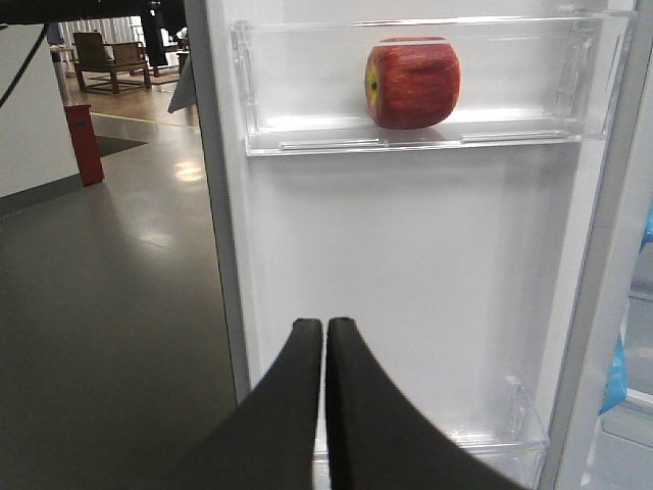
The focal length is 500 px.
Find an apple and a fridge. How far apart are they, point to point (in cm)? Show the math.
Apple: pixel (411, 71), depth ≈ 34.2 cm
Fridge: pixel (474, 237), depth ≈ 47.7 cm
Offset in the image plane ≈ 14.1 cm
Depth offset = 47.7 - 34.2 = 13.5 cm
Distance = √(offset in the image plane² + depth offset²) = √(14.1² + 13.5²) = 19.5 cm
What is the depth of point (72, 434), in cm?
157.0
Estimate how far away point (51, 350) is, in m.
1.96
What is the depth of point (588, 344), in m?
0.52
